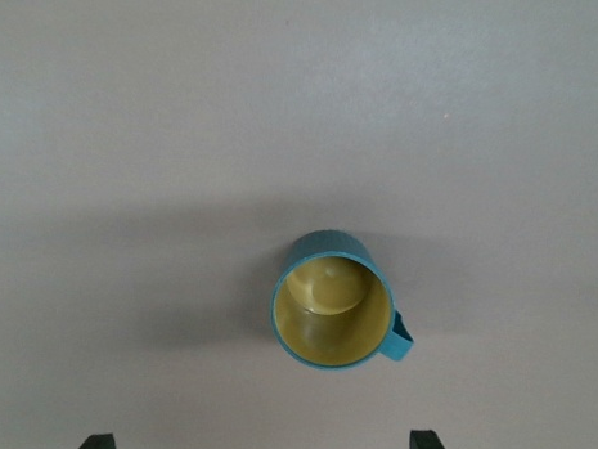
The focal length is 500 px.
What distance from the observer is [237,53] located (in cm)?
38.4

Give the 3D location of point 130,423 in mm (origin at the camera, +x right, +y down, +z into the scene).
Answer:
(-156, 184, 445)

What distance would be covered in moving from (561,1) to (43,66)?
0.390 m

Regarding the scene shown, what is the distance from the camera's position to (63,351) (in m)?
0.436

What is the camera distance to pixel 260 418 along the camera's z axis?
438 mm

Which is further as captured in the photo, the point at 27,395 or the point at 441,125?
the point at 27,395

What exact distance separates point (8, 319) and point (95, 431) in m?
0.129

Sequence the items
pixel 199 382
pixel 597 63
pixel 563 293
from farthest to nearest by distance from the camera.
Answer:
1. pixel 199 382
2. pixel 563 293
3. pixel 597 63

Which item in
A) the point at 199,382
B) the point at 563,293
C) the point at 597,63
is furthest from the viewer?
the point at 199,382

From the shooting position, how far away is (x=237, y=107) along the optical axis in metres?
0.391

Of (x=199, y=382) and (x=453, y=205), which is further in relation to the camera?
(x=199, y=382)

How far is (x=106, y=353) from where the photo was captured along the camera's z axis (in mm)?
433

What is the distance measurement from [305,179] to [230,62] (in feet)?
0.344

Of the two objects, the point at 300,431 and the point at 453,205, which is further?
the point at 300,431

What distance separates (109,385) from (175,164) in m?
0.210

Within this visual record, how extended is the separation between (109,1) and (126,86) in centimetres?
6.1

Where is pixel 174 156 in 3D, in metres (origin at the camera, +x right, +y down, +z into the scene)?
(-0.099, -0.054, 0.400)

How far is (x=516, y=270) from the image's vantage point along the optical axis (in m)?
0.403

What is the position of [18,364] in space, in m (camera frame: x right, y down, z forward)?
(-0.255, 0.127, 0.440)

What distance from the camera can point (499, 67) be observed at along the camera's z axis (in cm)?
37.6

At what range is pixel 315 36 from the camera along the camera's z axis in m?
0.379

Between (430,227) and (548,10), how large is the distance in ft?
0.577

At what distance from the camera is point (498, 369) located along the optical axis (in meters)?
0.419
